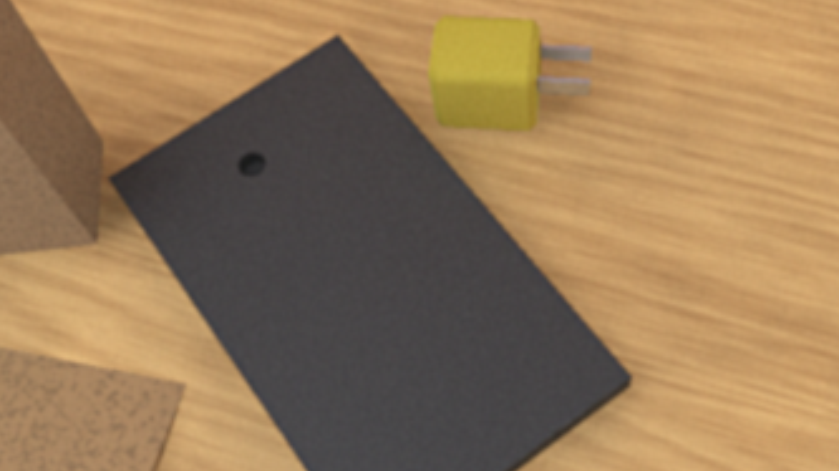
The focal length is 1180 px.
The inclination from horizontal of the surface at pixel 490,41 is 0°.
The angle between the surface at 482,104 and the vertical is 0°.
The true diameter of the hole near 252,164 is 1.0 cm.
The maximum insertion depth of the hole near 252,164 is 0.7 cm.
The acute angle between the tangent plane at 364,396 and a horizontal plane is 0°.
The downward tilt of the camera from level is 63°.
